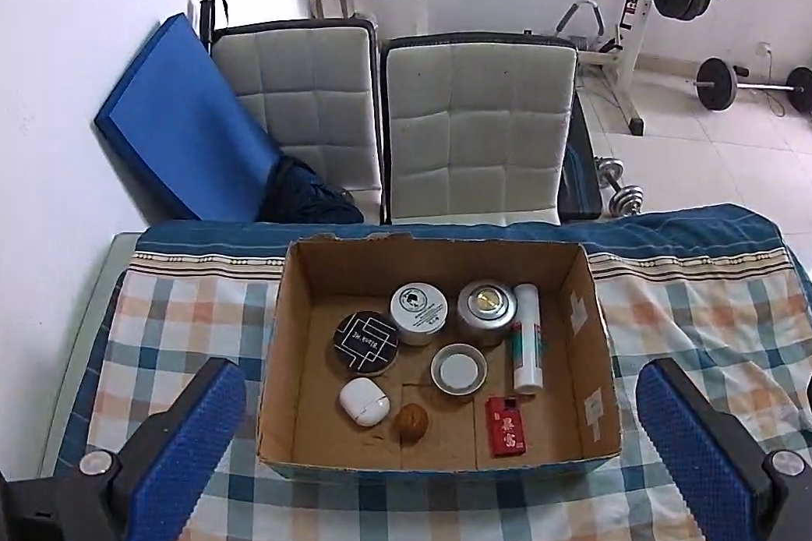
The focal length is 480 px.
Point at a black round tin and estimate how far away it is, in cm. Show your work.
Position in the image: (366, 341)
Edge pixels: (333, 344), (398, 344)
Size in pixels = 398 - 333 = 65 px
Physical size ≈ 7.5 cm
Distance from the camera = focal length · physical size / size in pixels = 480 · 7.5 / 65 = 55.4 cm
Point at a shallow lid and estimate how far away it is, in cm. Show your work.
Position in the image: (459, 368)
Edge pixels: (433, 357), (483, 382)
Size in pixels = √((483 - 433)² + (382 - 357)²) = 56 px
Physical size ≈ 6.4 cm
Distance from the camera = focal length · physical size / size in pixels = 480 · 6.4 / 56 = 54.9 cm
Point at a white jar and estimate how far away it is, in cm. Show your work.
Position in the image: (418, 309)
Edge pixels: (405, 285), (433, 335)
Size in pixels = √((433 - 405)² + (335 - 285)²) = 57 px
Physical size ≈ 7.0 cm
Distance from the camera = focal length · physical size / size in pixels = 480 · 7.0 / 57 = 58.9 cm
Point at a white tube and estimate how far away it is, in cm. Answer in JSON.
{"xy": [527, 336], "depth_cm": 54.0}
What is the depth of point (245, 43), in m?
0.923
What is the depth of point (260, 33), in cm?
91.5
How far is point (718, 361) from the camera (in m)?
0.544
